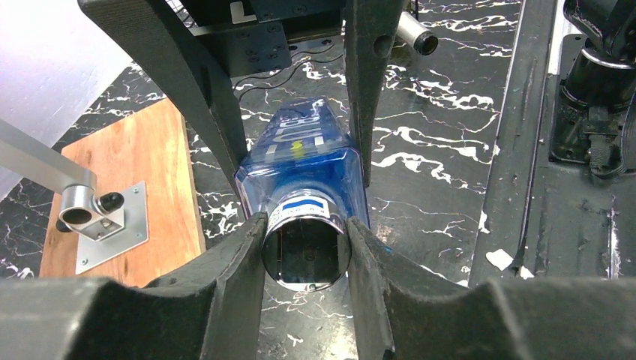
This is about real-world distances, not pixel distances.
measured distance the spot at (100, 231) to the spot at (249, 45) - 35.2 cm
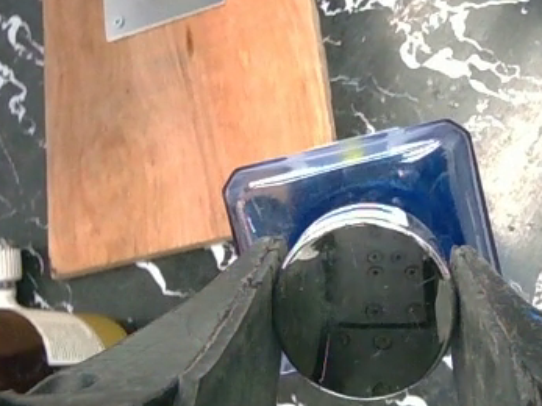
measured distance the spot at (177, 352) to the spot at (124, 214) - 41.6 cm
